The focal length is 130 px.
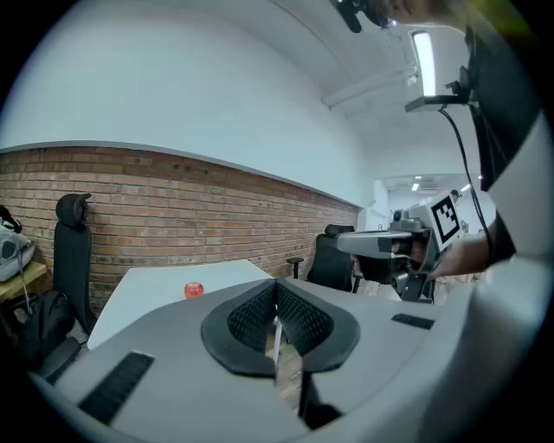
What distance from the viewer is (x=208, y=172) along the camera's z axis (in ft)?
2.557

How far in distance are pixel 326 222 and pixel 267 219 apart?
3.316 ft

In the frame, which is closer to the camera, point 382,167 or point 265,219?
point 265,219

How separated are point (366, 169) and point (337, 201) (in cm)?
150.7

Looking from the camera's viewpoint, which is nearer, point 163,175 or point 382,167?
point 163,175

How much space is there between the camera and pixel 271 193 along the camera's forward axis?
1.119 meters

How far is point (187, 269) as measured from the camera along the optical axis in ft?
2.217

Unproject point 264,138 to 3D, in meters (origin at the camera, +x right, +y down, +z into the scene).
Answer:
(-0.092, -0.614, 0.880)

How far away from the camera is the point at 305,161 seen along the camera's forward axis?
1185mm

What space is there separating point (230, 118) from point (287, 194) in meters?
0.793

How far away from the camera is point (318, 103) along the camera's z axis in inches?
52.57

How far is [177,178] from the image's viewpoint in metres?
0.663

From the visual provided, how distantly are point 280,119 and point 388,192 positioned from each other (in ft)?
19.782

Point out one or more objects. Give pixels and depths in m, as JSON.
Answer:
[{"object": "apple", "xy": [192, 289], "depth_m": 0.404}]

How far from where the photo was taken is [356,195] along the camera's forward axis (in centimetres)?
214.5

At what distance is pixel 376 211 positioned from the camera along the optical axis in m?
3.517

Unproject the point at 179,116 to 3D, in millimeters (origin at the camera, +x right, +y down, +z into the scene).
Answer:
(-539, -576, 508)

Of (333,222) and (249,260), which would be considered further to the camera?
(333,222)
